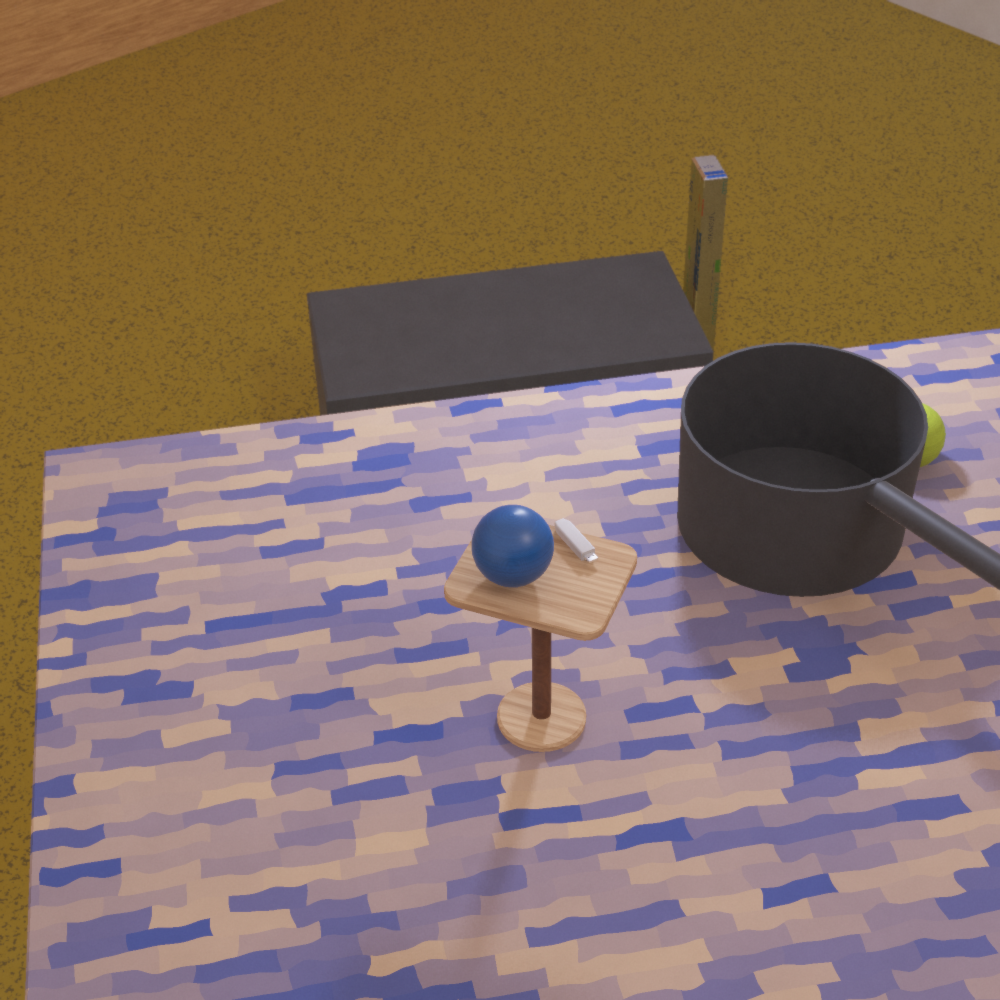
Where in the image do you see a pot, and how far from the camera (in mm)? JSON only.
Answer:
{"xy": [814, 445], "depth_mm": 1474}

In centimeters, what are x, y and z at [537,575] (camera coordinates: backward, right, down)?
(-111.0, 2.5, 5.1)

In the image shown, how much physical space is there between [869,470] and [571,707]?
0.388m

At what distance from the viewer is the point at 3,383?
317.1 cm

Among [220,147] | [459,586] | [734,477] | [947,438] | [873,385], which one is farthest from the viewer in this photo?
[220,147]

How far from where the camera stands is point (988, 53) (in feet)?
13.698

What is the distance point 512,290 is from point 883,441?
140.5 centimetres

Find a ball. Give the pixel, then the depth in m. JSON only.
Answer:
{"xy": [512, 545], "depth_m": 1.093}

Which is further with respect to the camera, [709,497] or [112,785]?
[709,497]

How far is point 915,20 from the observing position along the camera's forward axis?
4.330 metres

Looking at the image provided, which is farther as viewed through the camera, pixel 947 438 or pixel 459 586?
pixel 947 438

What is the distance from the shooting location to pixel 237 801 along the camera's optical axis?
1190mm

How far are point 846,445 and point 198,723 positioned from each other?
0.617 metres

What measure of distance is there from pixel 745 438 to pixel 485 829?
0.480m

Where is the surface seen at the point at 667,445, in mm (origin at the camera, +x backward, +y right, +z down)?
(-1494, 153, -50)

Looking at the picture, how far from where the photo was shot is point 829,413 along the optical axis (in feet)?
4.748

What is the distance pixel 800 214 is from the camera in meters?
3.595

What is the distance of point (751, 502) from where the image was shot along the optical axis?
1.290 metres

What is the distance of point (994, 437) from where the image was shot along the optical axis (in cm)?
149.5
